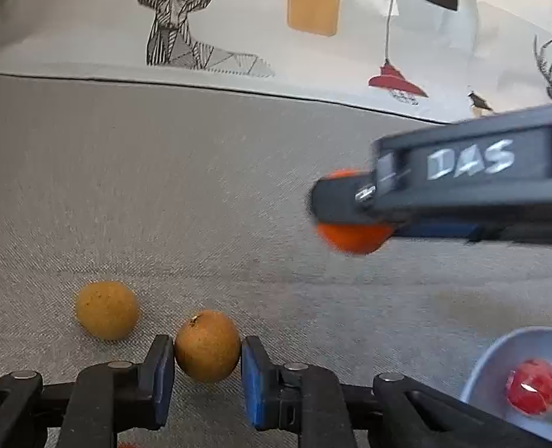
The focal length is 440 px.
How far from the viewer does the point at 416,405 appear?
3.47 inches

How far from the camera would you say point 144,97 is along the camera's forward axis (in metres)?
0.328

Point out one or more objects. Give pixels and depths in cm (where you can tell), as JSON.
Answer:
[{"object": "grey sofa seat", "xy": [45, 201], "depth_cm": 22.1}, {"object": "small brown longan-like fruit", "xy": [207, 346], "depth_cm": 13.7}, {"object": "red fruit", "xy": [533, 387], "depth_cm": 19.0}, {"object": "blue bowl", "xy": [494, 366], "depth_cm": 19.7}, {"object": "orange", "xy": [355, 239]}]

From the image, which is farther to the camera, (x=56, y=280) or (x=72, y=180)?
(x=72, y=180)

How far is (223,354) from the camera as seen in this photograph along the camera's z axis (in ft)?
0.452

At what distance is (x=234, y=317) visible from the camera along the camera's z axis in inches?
8.15

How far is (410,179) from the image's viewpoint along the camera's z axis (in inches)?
3.43

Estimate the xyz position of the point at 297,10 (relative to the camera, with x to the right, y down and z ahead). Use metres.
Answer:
(0.030, -0.233, 0.445)

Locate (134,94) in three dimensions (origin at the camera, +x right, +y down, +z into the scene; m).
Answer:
(-0.109, -0.104, 0.327)

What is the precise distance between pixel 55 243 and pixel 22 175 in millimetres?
59

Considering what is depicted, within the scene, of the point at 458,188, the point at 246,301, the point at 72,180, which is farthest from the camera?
the point at 72,180

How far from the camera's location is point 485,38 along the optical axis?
51.6 cm

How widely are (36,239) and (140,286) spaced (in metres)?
0.061

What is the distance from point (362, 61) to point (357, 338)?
1.172 feet

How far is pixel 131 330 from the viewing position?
0.603ft

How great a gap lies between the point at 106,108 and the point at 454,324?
11.01 inches

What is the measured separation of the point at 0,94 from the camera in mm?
281

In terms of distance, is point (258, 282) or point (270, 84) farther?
point (270, 84)
